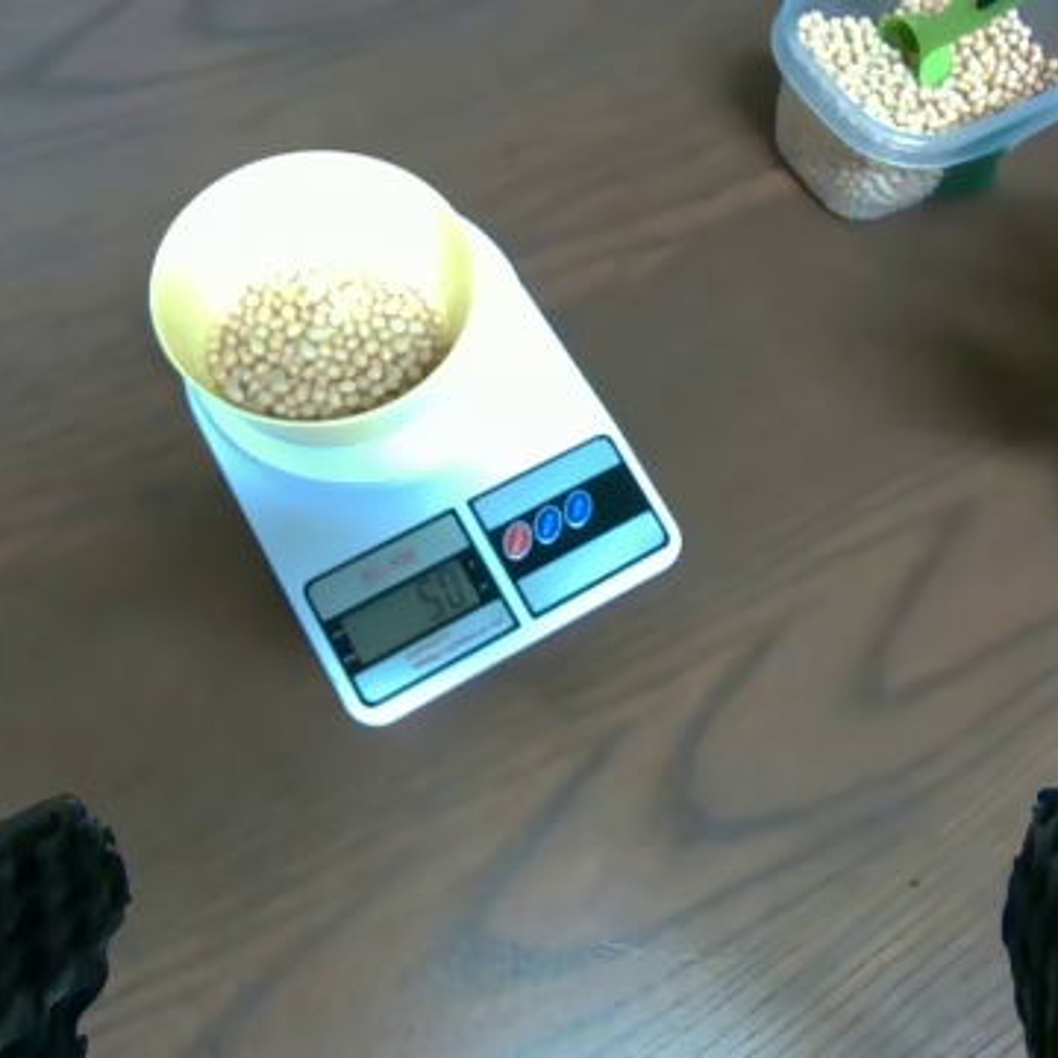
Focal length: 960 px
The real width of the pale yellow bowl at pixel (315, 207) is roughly 11.7 cm.
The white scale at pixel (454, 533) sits 38.1 cm from the camera.
